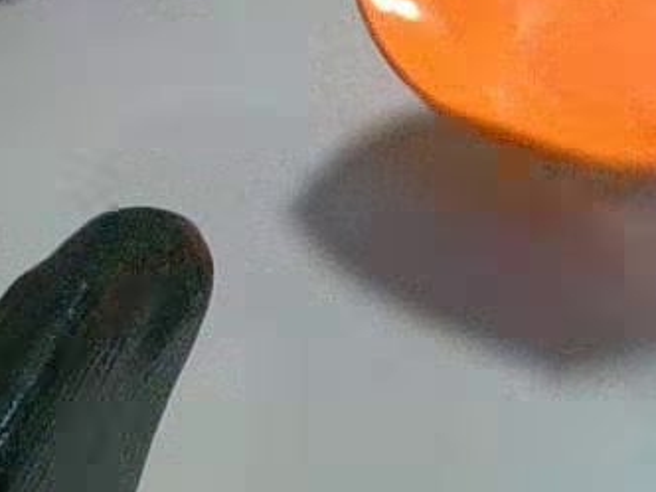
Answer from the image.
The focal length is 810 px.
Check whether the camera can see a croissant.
No

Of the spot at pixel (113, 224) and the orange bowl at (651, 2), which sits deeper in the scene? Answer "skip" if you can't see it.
The orange bowl at (651, 2)

